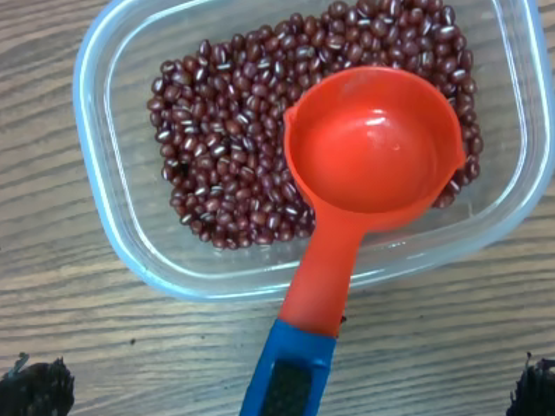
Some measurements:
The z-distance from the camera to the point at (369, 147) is 18.5cm.
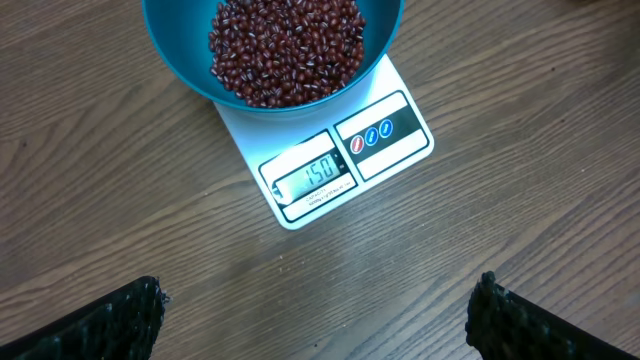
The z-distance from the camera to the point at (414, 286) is 28.4cm.
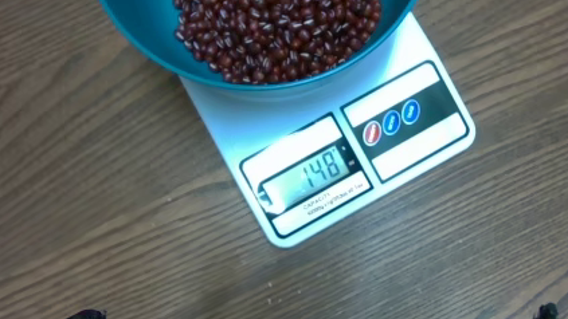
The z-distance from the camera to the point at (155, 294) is 28.9cm.
